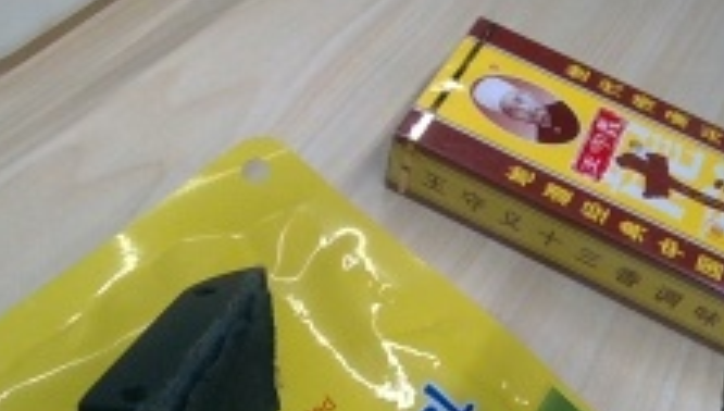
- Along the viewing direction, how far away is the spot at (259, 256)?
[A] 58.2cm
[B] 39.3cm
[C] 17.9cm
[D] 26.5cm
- [C]
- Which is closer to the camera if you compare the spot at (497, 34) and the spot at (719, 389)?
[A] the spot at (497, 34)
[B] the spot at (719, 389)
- [B]
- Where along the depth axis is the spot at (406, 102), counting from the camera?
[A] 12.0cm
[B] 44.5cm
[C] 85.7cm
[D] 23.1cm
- [D]
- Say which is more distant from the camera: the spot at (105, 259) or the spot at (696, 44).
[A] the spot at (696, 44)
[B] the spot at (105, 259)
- [A]
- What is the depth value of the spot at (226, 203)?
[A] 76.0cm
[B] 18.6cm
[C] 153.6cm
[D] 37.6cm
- [B]
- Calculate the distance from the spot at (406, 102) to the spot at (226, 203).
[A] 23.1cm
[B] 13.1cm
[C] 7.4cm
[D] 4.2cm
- [C]
